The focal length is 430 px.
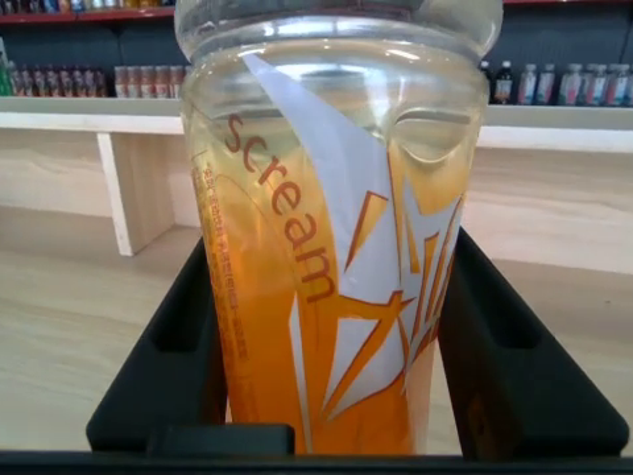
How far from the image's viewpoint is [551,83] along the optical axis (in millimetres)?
1514

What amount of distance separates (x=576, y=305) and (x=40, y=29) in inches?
97.13

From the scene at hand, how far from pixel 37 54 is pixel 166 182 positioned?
211.7 centimetres

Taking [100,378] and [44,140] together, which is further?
[44,140]

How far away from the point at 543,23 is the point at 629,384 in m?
1.609

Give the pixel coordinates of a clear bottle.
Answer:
(335,251)

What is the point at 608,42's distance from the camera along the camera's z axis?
4.951 ft

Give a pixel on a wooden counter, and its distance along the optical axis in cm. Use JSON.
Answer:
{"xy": [25, 343], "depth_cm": 33.0}

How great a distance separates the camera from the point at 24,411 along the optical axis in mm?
272

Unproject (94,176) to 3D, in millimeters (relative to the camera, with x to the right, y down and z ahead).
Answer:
(-297, -82, 564)

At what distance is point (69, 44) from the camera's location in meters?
2.010

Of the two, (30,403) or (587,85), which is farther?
(587,85)

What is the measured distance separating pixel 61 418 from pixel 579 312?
407mm

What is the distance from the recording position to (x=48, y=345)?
1.083 feet

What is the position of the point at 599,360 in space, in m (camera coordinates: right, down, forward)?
(0.209, 0.092, 0.325)

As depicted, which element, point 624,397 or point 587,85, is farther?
point 587,85

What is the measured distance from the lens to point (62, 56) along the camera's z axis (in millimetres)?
2047

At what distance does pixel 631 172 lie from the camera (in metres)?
0.371

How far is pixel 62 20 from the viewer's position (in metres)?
1.812
